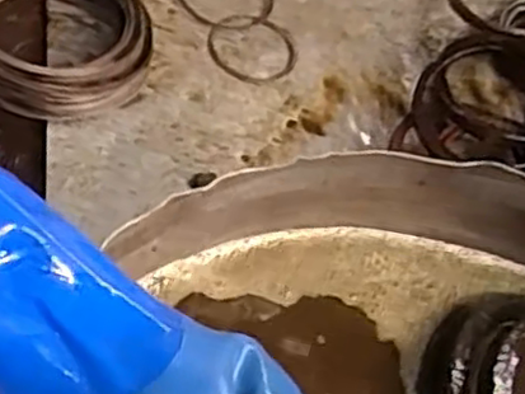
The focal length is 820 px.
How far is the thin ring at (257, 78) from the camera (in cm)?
98.9
